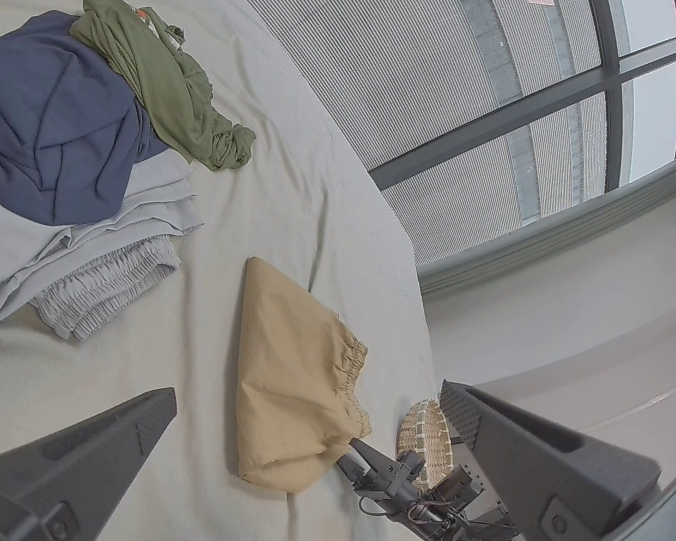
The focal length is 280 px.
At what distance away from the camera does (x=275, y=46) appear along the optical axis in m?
0.825

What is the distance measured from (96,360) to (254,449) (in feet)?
0.554

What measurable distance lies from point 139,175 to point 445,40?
1.549 meters

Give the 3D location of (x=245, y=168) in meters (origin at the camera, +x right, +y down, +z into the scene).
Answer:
(-0.150, -0.167, 0.427)

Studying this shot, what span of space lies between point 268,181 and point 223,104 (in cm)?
16.2

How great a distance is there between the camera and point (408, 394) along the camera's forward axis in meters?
0.769

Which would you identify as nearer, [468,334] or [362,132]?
[362,132]

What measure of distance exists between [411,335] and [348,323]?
50.9cm

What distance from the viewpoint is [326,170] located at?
77.3cm

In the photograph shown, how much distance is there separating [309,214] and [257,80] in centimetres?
36.4

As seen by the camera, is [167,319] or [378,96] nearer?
[167,319]

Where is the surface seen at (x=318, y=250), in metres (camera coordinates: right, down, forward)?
(-0.038, -0.039, 0.563)

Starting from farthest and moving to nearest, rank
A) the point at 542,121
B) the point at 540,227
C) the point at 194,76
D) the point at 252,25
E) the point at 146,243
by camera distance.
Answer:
1. the point at 540,227
2. the point at 542,121
3. the point at 252,25
4. the point at 194,76
5. the point at 146,243

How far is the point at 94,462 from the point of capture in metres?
0.041

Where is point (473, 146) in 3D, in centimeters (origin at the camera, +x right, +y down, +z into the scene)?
(78.1, -67.9, 144.3)

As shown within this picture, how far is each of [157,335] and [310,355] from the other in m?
0.210

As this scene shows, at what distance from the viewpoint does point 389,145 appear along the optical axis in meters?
1.568

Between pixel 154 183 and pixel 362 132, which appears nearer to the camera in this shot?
pixel 154 183

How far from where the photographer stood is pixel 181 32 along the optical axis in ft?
1.056

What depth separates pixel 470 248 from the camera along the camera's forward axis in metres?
2.011

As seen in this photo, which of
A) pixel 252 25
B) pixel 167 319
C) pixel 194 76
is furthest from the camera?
pixel 252 25

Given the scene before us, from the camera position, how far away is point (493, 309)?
2.003 meters

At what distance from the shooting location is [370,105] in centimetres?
138.1
